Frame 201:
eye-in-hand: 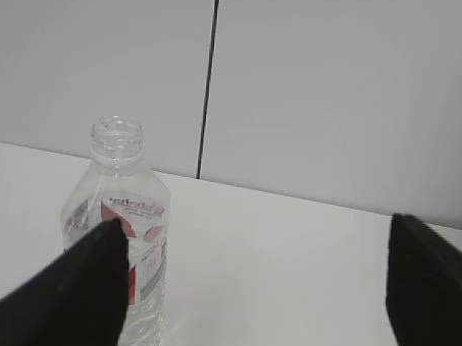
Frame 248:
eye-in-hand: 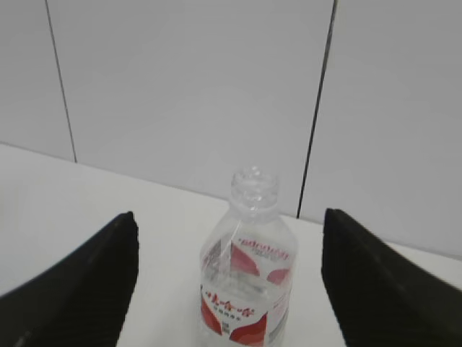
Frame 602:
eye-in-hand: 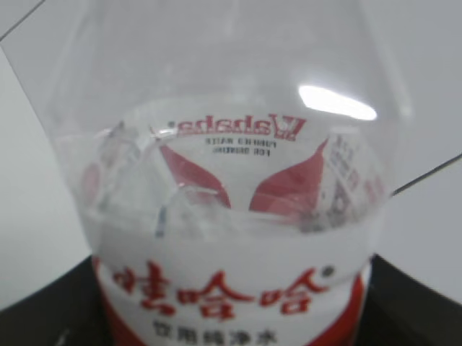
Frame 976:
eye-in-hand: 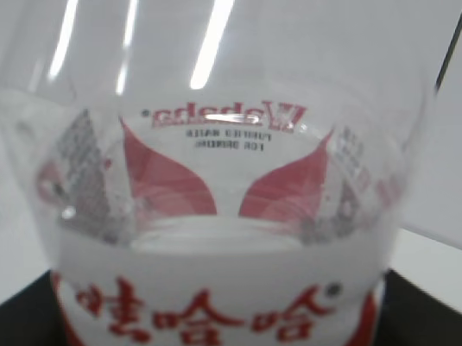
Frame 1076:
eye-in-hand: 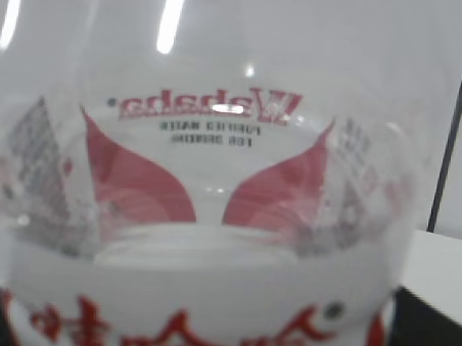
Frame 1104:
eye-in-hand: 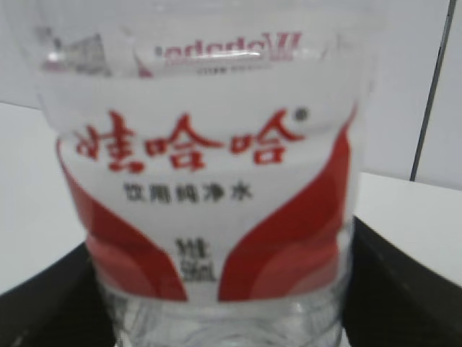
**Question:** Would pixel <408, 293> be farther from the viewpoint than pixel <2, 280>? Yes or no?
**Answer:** no

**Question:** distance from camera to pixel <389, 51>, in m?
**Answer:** 0.257m

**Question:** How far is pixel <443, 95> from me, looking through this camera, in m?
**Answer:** 0.255m

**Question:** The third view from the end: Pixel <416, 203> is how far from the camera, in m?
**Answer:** 0.390m

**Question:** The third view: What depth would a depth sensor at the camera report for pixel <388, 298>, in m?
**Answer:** 0.068m

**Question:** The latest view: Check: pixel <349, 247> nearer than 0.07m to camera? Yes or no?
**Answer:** no

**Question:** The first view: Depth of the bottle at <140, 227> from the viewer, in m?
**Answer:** 0.314m

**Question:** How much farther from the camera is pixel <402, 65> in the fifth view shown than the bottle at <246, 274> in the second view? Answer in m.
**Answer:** 0.050m

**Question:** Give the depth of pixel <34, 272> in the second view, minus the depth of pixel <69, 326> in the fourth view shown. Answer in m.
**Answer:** 0.354m

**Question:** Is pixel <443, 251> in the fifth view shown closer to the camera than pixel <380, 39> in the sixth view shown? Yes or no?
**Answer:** no

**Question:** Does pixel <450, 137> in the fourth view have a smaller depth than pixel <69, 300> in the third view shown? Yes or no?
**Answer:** no

